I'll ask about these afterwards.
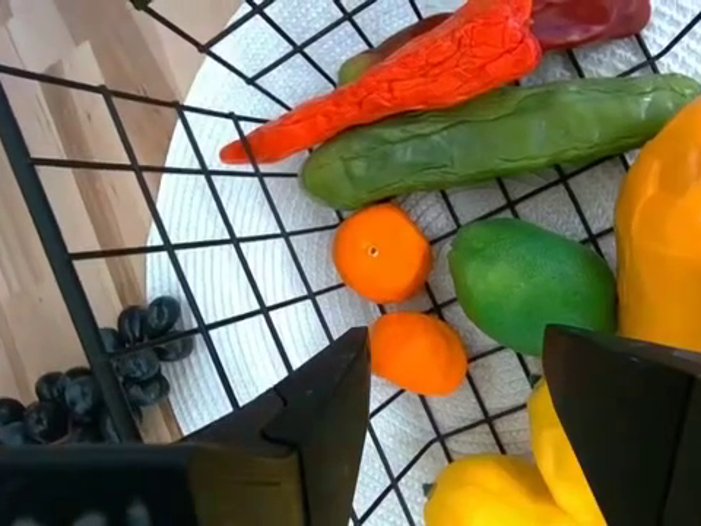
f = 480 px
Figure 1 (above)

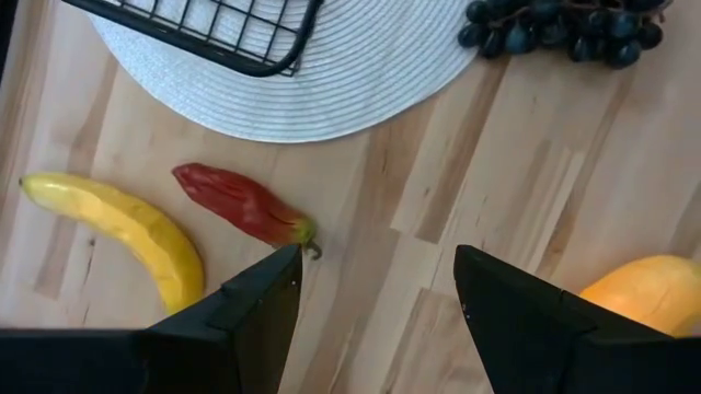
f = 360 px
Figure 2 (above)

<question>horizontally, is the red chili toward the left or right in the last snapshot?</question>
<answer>Left.</answer>
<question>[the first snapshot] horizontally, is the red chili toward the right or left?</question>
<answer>Right.</answer>
